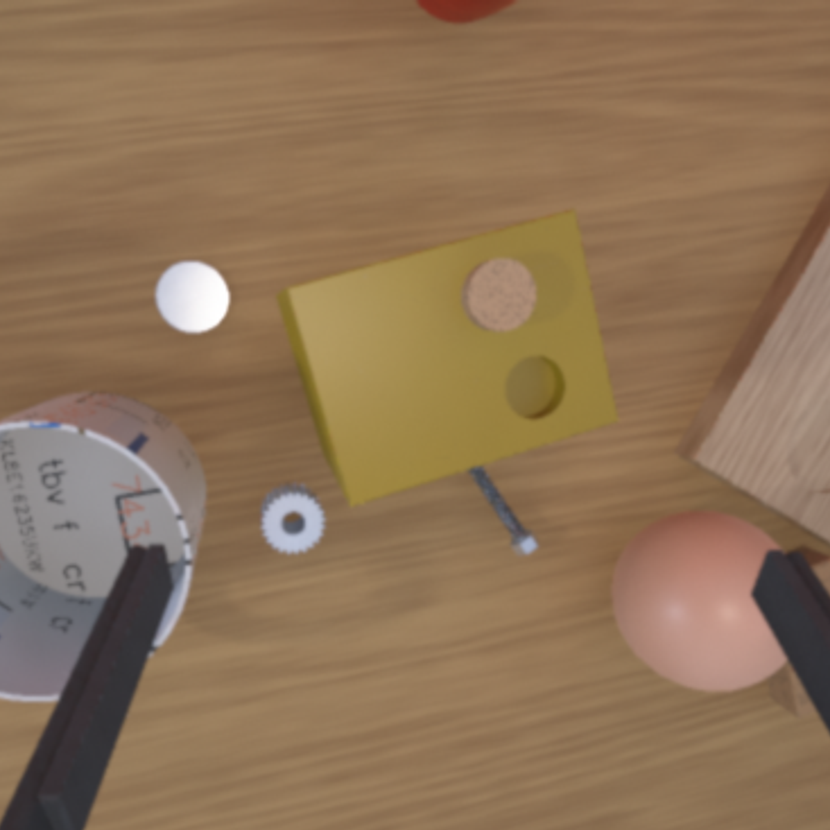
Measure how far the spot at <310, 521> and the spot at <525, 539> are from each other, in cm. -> 9 centimetres.
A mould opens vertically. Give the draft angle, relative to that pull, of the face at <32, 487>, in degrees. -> 90°.
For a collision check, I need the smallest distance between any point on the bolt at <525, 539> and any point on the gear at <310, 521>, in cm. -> 6 centimetres.
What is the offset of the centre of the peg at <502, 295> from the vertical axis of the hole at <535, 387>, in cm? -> 3 centimetres.
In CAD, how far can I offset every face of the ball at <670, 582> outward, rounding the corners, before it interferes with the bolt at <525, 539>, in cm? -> 3 centimetres.
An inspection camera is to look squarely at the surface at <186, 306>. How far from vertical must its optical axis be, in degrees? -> 0°.
